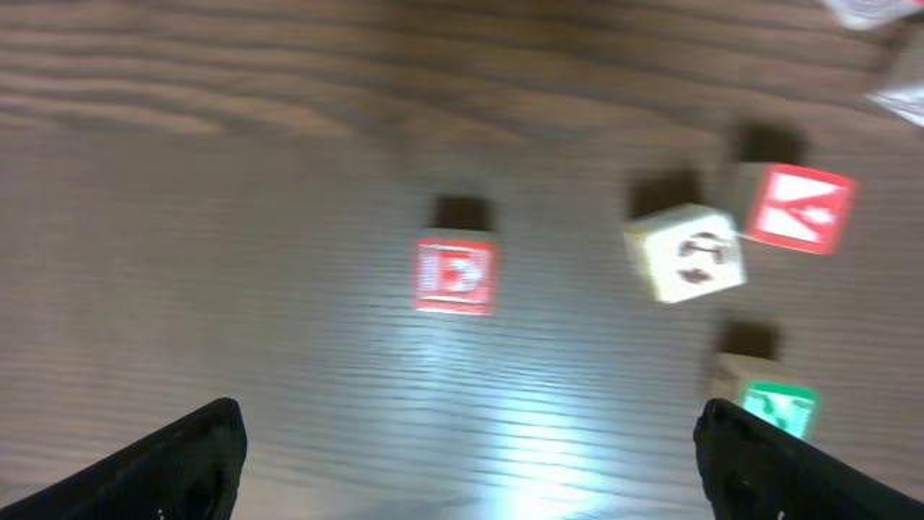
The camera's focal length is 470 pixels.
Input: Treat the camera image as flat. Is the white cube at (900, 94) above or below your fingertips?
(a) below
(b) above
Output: (b) above
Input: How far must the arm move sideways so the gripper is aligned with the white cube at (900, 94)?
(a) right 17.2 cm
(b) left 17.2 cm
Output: (a) right 17.2 cm
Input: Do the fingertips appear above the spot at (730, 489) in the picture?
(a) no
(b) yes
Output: (b) yes
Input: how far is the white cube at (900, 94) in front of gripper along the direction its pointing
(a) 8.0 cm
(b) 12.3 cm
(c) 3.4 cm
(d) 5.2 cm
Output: (b) 12.3 cm
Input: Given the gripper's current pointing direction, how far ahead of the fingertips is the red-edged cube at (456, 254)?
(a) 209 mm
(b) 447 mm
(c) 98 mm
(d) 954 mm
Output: (c) 98 mm
